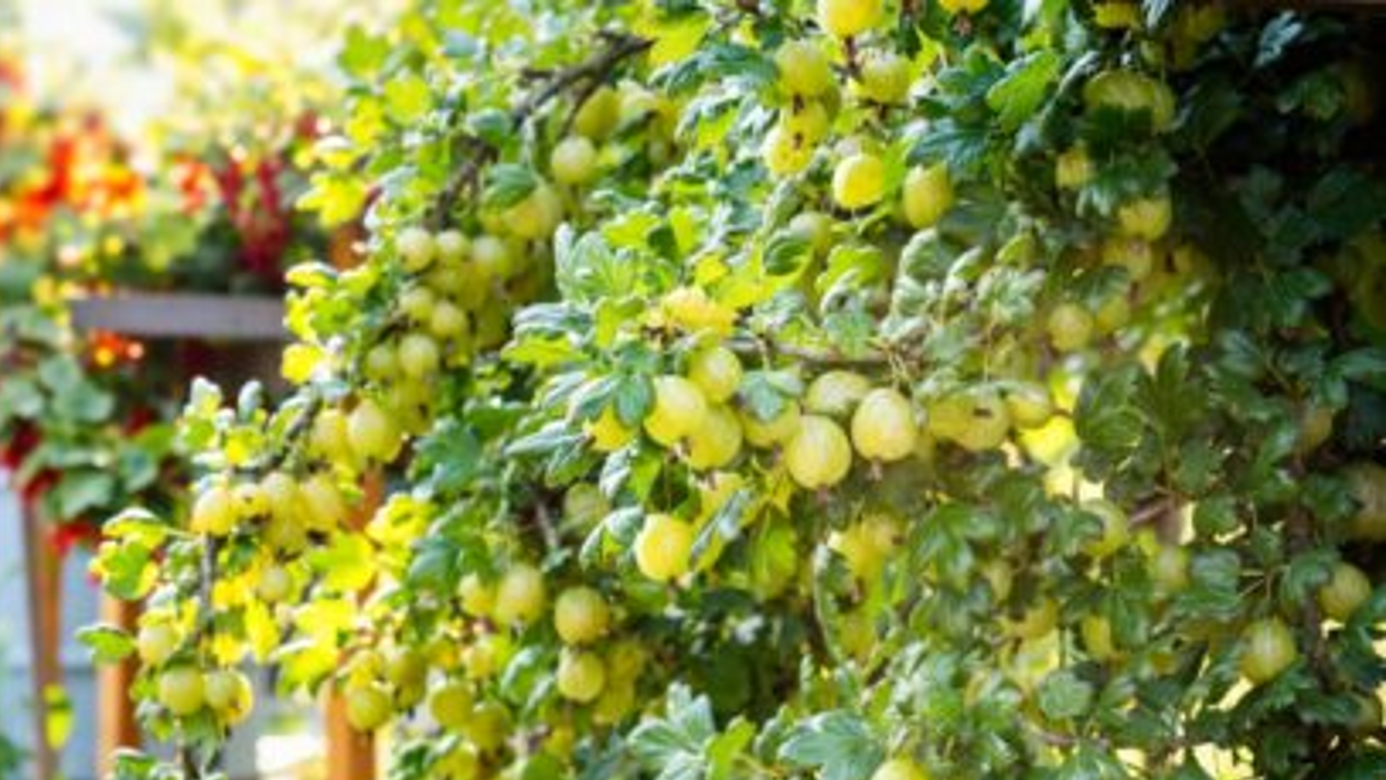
> Where along the depth axis is the branch near [529, 110], counting from the camera (centimeters)? Round it.
126 cm
> Give me the depth of the green leaf near [832, 751]. In centimeters, please. Round it.
109 cm
> Checking: how far is the branch near [529, 110] from the green leaf near [832, 751] (centimeters)? Round it.
32 cm
